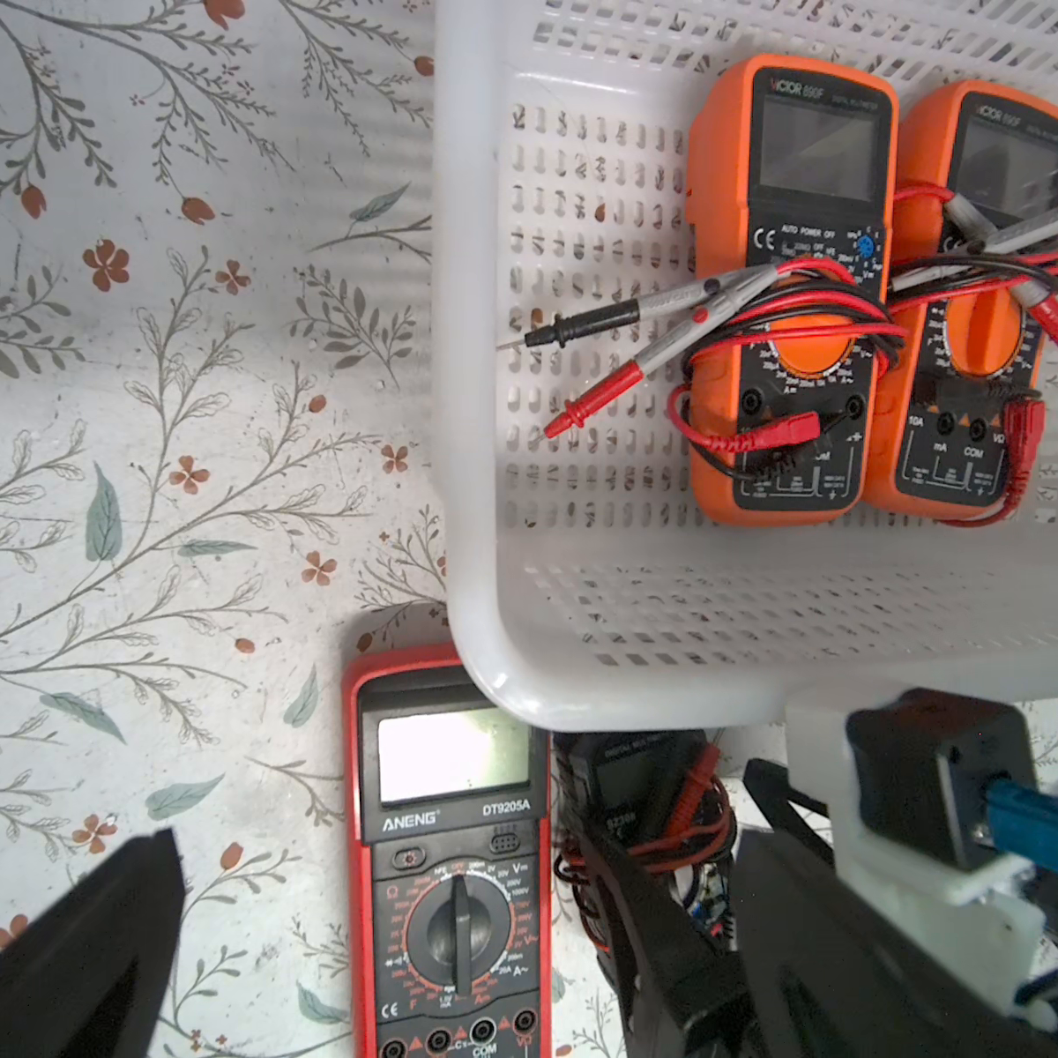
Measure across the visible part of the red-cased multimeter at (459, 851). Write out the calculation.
Actual size ≈ 8.4 cm
Edges: (351, 854), (549, 850)
Apparent size = sqrt((549 - 351)^2 + (854 - 850)^2) = 198 px
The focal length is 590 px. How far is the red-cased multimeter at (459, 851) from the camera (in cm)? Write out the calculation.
Depth = focal length * actual size / apparent size = 590 * 8.4 / 198 = 25.0 cm
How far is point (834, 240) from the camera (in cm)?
24.1
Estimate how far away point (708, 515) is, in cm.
26.5
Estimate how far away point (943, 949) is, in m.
0.153
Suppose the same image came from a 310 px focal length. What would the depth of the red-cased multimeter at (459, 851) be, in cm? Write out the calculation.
Depth = focal length * actual size / apparent size = 310 * 8.4 / 198 = 13.2 cm
